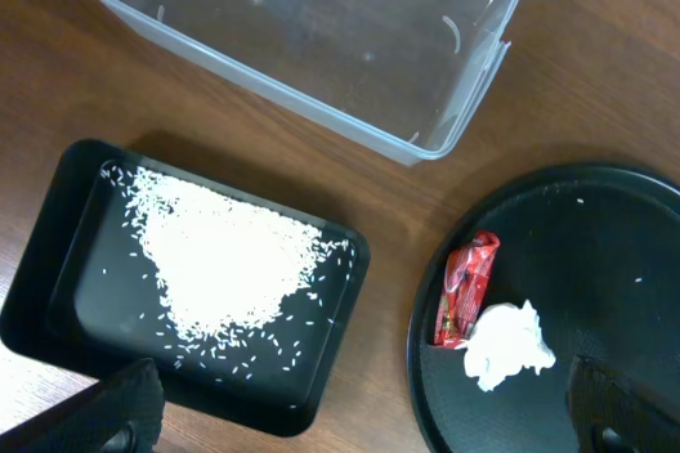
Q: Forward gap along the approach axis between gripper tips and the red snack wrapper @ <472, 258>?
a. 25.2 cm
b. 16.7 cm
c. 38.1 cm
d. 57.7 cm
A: a. 25.2 cm
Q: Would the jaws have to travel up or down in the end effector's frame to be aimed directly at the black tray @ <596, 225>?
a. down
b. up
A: a. down
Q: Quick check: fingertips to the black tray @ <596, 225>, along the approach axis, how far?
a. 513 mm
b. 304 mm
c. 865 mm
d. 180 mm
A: b. 304 mm
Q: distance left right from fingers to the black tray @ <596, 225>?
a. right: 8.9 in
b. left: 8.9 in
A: a. right: 8.9 in
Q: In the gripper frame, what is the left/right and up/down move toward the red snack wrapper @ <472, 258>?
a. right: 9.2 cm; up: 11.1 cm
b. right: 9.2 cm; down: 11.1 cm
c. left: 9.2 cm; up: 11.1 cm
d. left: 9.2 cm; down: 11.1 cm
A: b. right: 9.2 cm; down: 11.1 cm
